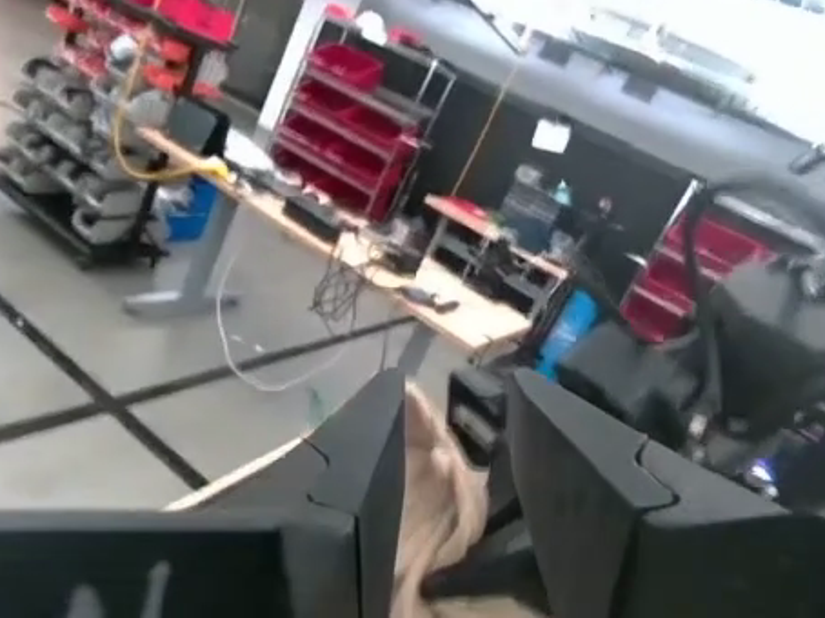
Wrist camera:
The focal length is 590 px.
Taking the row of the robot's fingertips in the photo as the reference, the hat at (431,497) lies below it.
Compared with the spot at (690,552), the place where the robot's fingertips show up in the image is higher.
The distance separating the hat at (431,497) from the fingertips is 0.154 meters.
